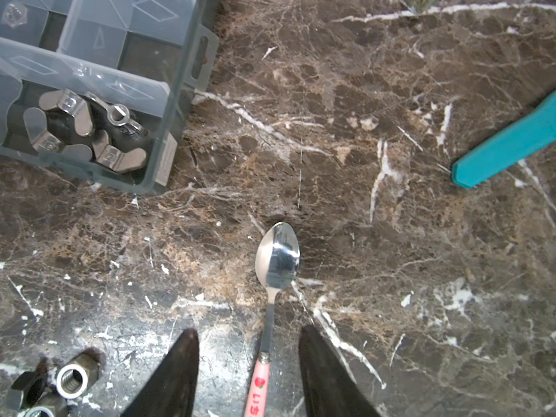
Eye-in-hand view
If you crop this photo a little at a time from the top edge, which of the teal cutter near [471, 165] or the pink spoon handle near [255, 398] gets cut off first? the teal cutter
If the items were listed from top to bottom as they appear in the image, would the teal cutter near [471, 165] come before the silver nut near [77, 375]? yes
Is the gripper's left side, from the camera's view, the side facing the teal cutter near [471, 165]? no
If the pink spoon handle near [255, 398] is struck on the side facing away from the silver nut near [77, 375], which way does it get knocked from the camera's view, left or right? left
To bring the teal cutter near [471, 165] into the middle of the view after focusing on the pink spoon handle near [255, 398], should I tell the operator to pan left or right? right
